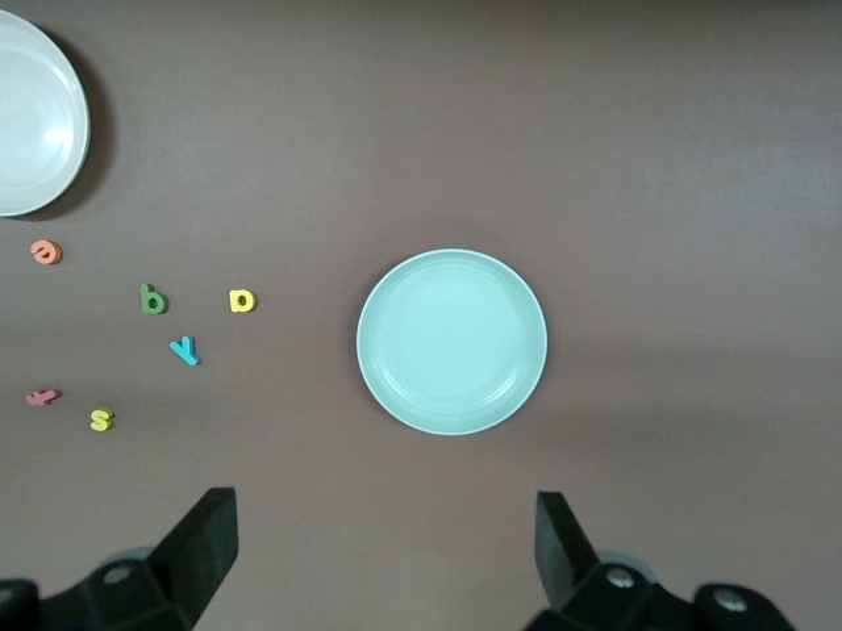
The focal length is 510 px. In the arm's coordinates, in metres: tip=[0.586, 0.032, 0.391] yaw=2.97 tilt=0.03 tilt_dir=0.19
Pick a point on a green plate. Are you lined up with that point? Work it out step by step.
Green plate: at (451, 342)
Going straight down, the gripper lands at: (421, 327)
Offset right in the picture ≈ 0.031 m
Offset up in the picture ≈ -0.017 m
Picture right, in the arm's axes = (cos(yaw), sin(yaw)) = (cos(2.97), sin(2.97)) = (-0.985, 0.171)
Picture up, in the arm's axes = (-sin(yaw), cos(yaw)) = (-0.171, -0.985)
Move = offset right × picture right + offset up × picture up = 0.031 × (-0.985, 0.171) + (-0.017) × (-0.171, -0.985) = (-0.028, 0.022) m
Target = tip + move = (0.586, 0.032) + (-0.028, 0.022) = (0.558, 0.054) m
Length of the move = √((-0.028)² + 0.022²) = 0.036 m
Lined up (within 0.02 m)? 0.036 ≥ 0.02, so no
